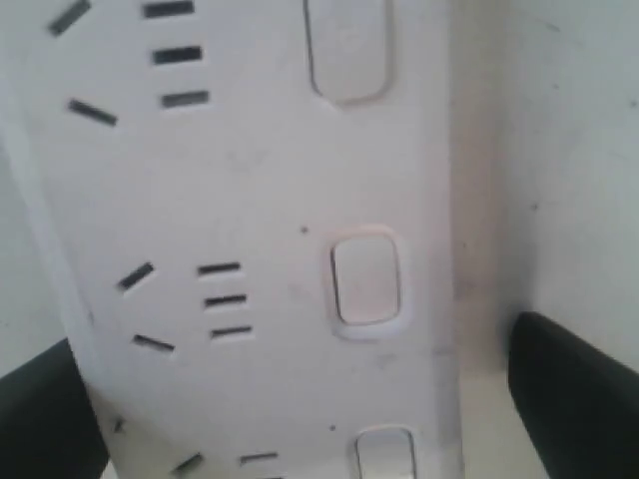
1. How far off is the switch at pixel <366, 280> from whoever took this picture? (Unit: centimetres) Just the number.
8.7
2. What's farther from the viewpoint: point <481, 243> or point <193, 397>?
point <481, 243>
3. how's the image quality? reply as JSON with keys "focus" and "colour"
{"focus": "soft, slightly blurry", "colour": "washed out, slight pinkish tint"}
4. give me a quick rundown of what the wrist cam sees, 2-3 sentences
A white power strip with rows of dark socket slots and a column of rounded rectangular switches fills most of the view, running from top to bottom. It's on a pale, lightly speckled surface. Dark gripper fingers poke in at the lower left and lower right.
5. From where this photo was taken, how far away is point <603, 274>? (Unit: centimetres) Just the number.
11.6
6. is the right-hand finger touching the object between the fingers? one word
No
7. What's the camera's distance to the strip at pixel <251, 200>? (Unit: centimetres) Just the number.
8.1
